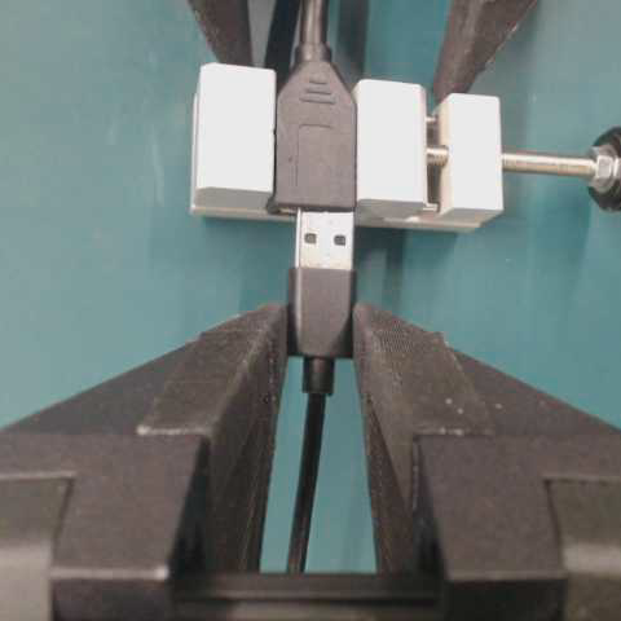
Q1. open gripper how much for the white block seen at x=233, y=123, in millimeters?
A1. 16 millimeters

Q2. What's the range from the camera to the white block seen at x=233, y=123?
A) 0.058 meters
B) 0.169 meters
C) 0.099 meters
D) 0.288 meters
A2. B

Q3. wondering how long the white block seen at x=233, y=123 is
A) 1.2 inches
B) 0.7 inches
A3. A

